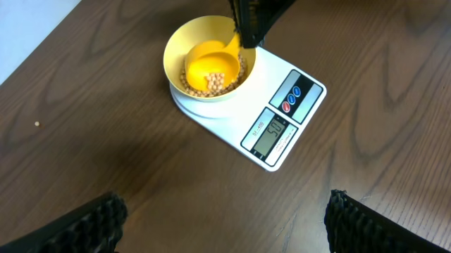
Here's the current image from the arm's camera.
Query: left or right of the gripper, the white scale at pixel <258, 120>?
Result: right
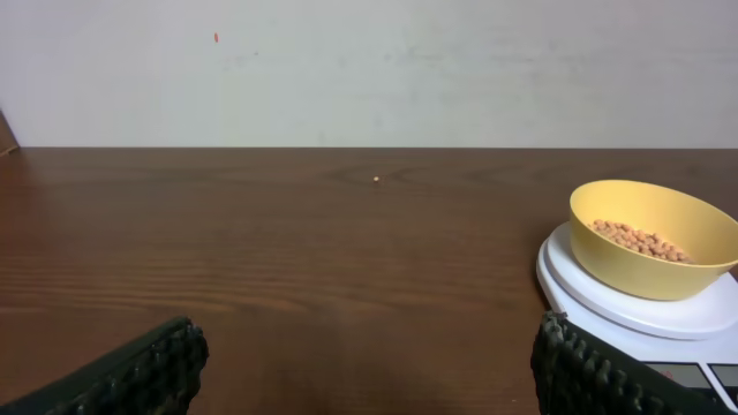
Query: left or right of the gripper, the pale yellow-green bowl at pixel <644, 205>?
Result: right
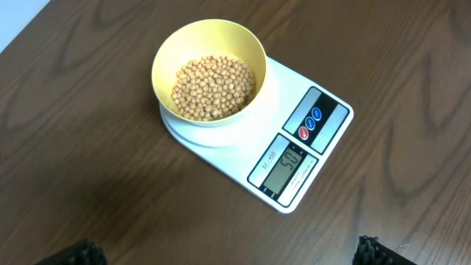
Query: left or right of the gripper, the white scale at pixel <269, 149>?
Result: right
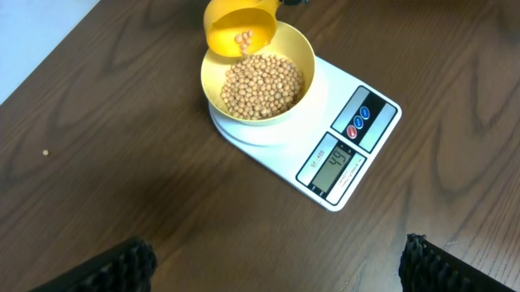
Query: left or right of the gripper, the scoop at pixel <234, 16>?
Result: left
